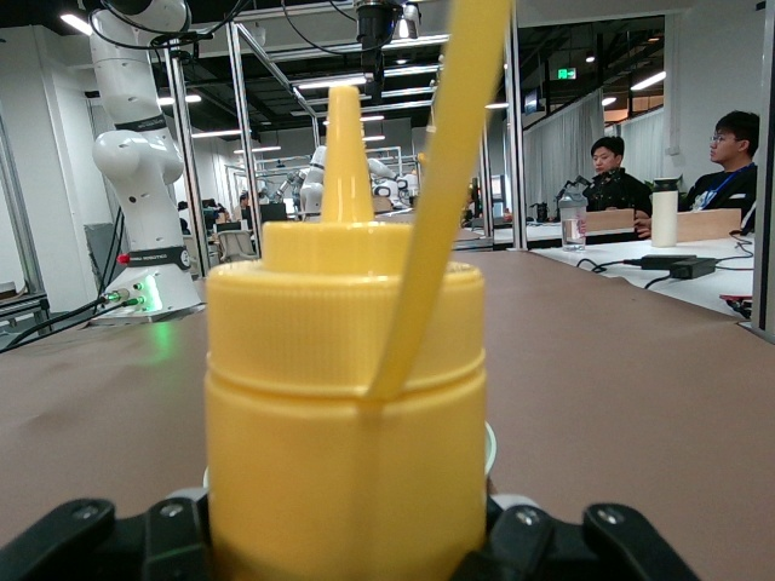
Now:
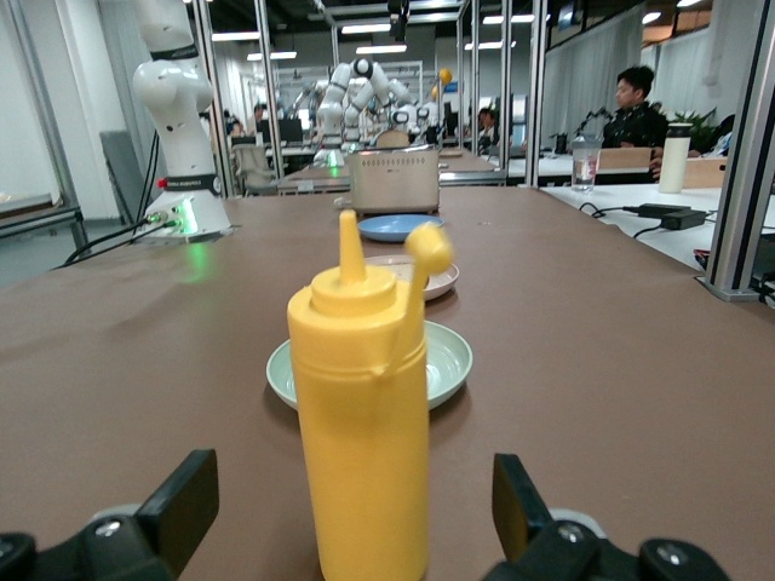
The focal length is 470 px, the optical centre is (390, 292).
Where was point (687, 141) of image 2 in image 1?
[675, 194]
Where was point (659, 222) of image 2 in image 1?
[667, 272]
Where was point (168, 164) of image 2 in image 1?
[131, 237]
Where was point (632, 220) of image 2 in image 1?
[637, 273]
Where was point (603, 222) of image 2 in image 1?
[606, 276]
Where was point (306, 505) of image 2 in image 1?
out of view
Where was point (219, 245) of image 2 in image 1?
[185, 322]
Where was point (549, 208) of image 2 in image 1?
[544, 267]
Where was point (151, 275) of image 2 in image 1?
[97, 358]
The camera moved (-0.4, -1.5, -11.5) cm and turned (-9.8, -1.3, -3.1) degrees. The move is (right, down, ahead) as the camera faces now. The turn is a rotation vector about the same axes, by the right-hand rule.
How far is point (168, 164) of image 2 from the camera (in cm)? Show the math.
Same point in image 1: (131, 237)
Lens distortion: small
Corrected for the turn = (131, 237) rotated by (9.8, 1.3, 3.1) degrees = (141, 140)
Parallax in x = 141 - 168 = -27 px
Pixels from centre = 141 - 390 = -249 px
Depth = (focal length * move right - pixels from centre * move ahead) / parallax = (470 * (-0.4) - (-249) * (-11.5)) / (-27) = (-188 - 2863.5) / (-27) = -3051.5 / (-27) = 113.0 cm
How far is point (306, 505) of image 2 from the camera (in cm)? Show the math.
Same point in image 1: out of view, so can't triangulate
Depth by eye ≈ 31.2 cm
